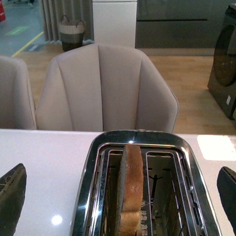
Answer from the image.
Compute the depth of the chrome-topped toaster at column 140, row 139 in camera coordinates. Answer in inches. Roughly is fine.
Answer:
About 14 in.
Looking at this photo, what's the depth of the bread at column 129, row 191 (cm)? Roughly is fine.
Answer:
About 23 cm.
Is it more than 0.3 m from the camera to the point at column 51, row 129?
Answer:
Yep.
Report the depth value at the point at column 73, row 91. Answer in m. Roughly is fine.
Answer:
About 0.83 m.
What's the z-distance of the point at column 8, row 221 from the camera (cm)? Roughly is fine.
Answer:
About 8 cm.
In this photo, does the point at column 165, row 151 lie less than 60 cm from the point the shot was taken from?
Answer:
Yep.
